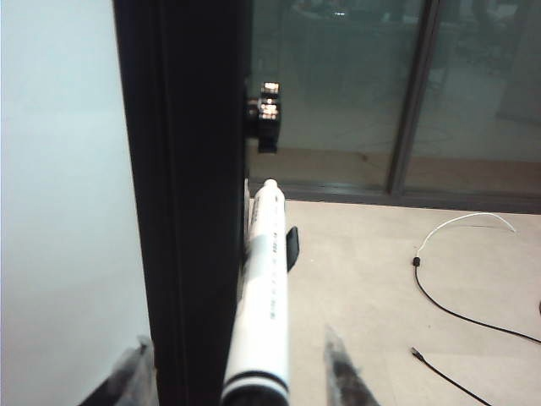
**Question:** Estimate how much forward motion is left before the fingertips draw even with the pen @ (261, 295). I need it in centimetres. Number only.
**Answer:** 1.8

